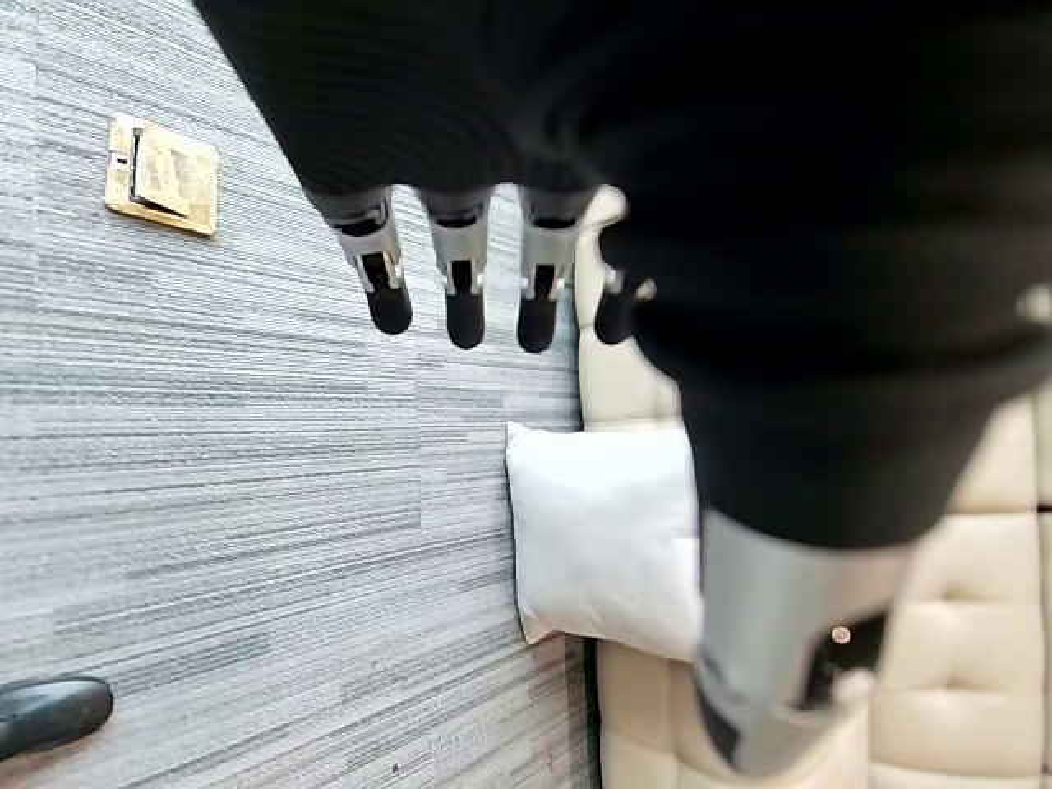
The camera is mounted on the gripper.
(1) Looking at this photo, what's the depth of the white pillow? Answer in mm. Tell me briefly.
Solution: Maybe 847 millimeters.
